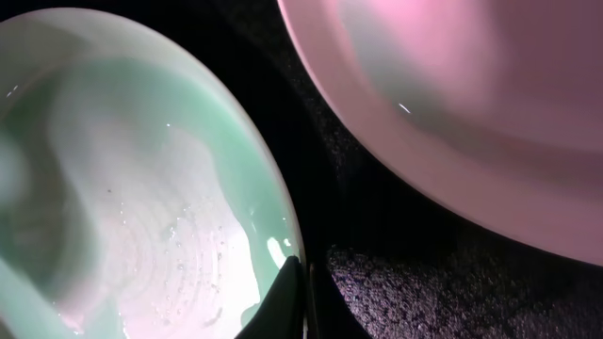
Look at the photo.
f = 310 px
Q1. What's the depth to point (x=53, y=256)? Answer in mm.
A1. It's 148 mm away.

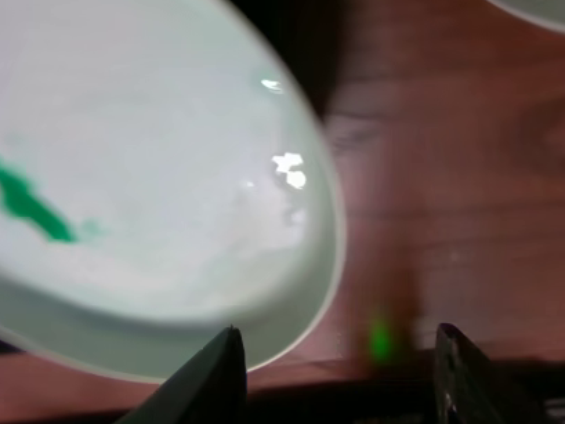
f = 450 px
Q2. What's the depth to point (x=515, y=249)? Answer in mm.
A2. It's 206 mm away.

